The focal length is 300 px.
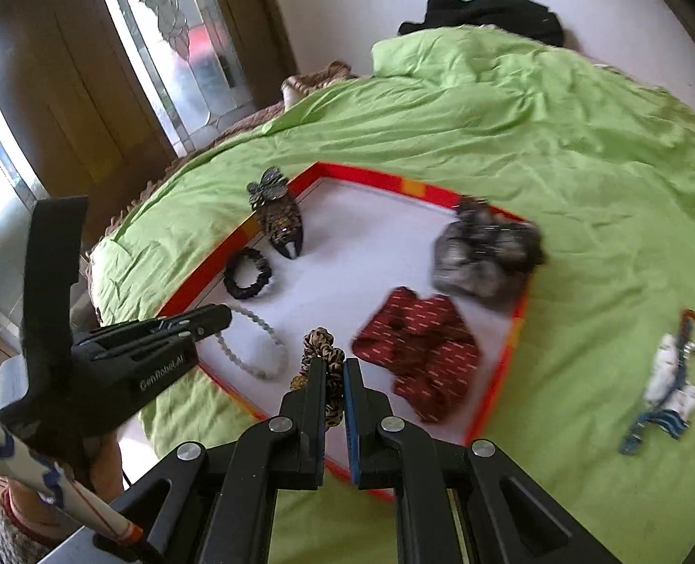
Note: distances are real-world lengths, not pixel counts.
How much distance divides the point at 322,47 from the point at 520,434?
49.68 inches

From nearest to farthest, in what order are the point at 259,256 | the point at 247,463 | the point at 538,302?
the point at 247,463 < the point at 538,302 < the point at 259,256

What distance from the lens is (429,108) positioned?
0.429 metres

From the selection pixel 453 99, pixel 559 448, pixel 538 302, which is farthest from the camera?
pixel 453 99

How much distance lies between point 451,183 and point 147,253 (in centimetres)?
41.0

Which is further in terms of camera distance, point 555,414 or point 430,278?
point 430,278

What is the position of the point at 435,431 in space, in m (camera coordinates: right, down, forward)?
(0.059, 0.098, 0.171)

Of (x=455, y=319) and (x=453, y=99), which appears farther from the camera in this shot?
(x=453, y=99)

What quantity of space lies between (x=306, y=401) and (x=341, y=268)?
18.2 centimetres

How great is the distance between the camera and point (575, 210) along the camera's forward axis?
28.2 cm

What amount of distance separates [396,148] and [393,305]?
0.289 metres

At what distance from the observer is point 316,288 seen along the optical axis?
25.5 cm

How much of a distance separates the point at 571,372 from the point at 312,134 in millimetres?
482

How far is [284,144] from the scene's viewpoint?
0.436m

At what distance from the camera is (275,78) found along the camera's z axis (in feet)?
3.047

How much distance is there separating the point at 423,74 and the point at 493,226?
505 millimetres

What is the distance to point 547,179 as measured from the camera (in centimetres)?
32.1

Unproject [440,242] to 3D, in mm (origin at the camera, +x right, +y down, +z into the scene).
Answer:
(78, -33, 238)

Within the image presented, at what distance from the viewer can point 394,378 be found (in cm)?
19.7

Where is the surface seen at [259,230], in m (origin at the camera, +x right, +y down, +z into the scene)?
(-0.095, -0.056, 0.305)

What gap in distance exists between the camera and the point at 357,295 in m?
0.244

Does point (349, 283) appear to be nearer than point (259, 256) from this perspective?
Yes

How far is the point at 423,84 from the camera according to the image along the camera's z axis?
1.634ft
